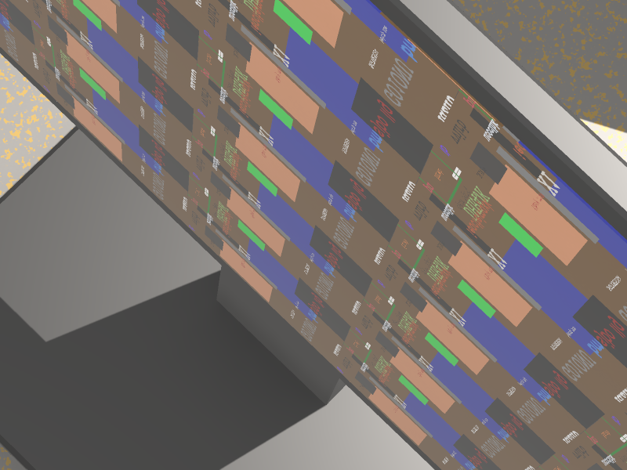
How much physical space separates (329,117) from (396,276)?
0.074 m

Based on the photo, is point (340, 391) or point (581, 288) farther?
point (340, 391)

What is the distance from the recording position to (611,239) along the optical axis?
0.417 m

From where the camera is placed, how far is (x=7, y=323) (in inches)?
32.24

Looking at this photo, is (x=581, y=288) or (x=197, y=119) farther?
(x=197, y=119)

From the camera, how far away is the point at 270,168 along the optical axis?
57.1cm

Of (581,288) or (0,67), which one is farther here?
(0,67)

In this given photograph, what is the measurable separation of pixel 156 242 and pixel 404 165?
358 mm

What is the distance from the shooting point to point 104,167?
0.835 meters

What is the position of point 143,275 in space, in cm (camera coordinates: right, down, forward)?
(-6.1, 1.5, 82.6)

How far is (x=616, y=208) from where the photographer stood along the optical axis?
0.405m

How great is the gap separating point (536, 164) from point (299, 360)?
384 mm

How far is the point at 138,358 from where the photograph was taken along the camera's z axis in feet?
2.688

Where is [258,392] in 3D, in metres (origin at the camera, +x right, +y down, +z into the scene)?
(-0.020, 0.057, 0.819)

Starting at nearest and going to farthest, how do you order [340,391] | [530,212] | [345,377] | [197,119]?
[530,212], [197,119], [345,377], [340,391]

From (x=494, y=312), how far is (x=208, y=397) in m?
0.315

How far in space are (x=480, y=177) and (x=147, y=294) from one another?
0.390 m

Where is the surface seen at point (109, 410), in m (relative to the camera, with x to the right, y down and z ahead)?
(-0.073, 0.062, 0.814)

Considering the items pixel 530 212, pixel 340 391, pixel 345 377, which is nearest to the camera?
pixel 530 212

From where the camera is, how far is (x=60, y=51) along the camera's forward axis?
65.3cm

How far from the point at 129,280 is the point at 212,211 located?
0.554 feet

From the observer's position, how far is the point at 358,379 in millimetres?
687

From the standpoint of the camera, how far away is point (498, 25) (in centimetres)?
86.8
